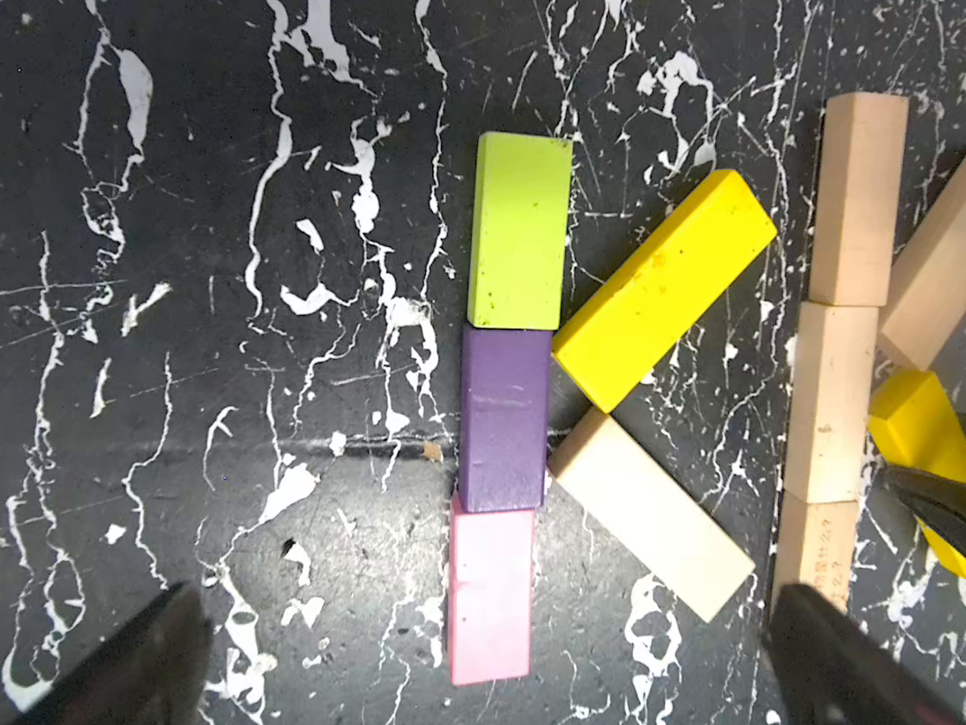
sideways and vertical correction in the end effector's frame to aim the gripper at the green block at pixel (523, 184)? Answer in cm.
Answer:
Right by 0.8 cm, up by 3.1 cm
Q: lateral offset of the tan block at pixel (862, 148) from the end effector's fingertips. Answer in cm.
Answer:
Right by 13.8 cm
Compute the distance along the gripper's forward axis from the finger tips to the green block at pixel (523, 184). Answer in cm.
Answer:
12.3 cm
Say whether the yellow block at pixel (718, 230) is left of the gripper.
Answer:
Nope
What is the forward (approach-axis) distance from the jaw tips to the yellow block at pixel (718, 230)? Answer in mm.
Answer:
133 mm
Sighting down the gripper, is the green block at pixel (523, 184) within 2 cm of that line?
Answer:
Nope
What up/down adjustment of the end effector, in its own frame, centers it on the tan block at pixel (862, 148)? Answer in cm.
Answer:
Up by 3.5 cm
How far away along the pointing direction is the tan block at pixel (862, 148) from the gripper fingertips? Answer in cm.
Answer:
15.6 cm
